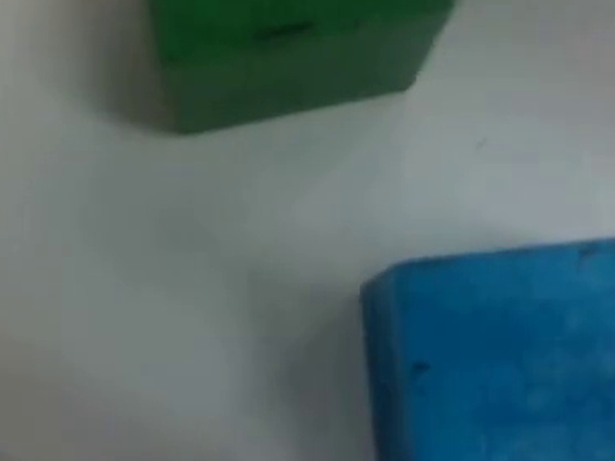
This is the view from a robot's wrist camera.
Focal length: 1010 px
Query: If I'm looking through this camera, how far away is the spot at pixel (27,5) (cm)? Round it.
Result: 21 cm
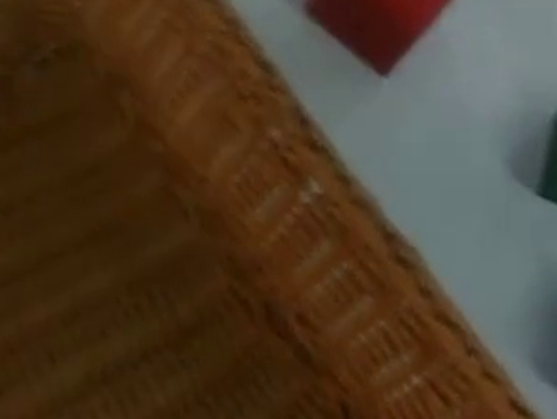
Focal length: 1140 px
Query: If I'm looking through this camera, how far away is the spot at pixel (161,311) (cm)? Round it.
Result: 43 cm
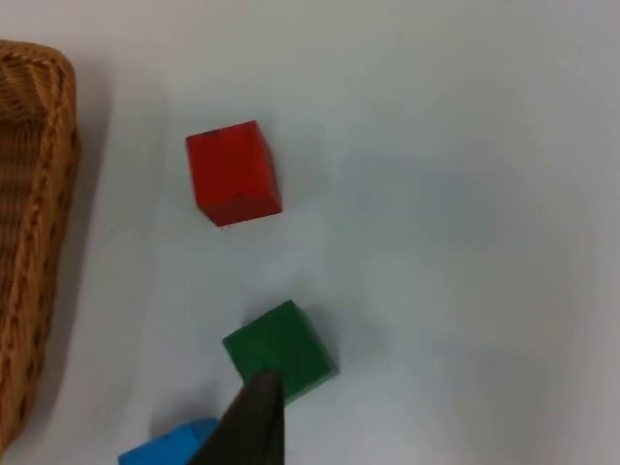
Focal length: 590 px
Query: If I'm looking through this camera, how far away is the red cube at (233,173) (cm)? Round it.
Result: 38 cm
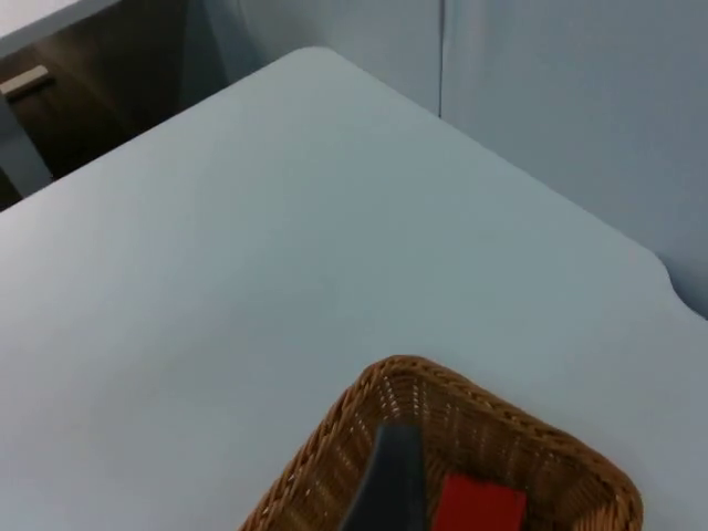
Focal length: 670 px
Query: If I'm looking through this camera, how far away is the red cube at (477,507) (cm)? Round it.
Result: 41 cm
